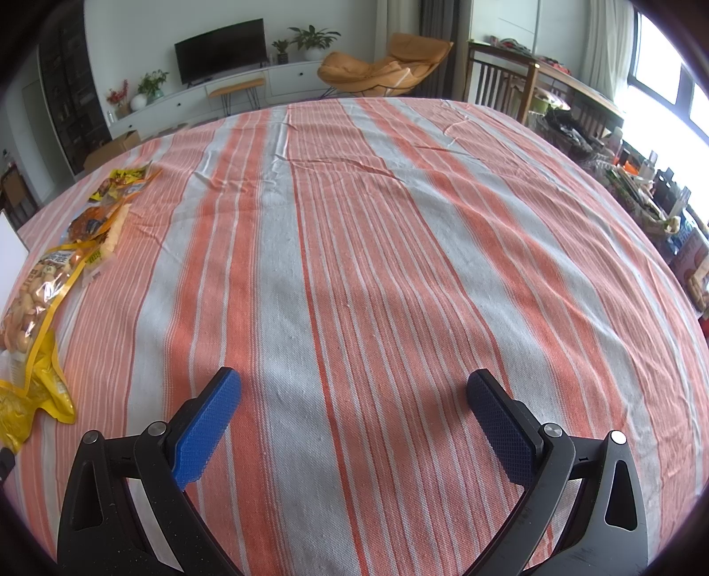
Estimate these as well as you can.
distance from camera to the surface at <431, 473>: 8.4 cm.
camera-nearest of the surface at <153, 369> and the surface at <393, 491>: The surface at <393, 491>.
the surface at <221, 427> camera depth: 8.3 cm.
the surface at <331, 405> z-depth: 10.2 cm.
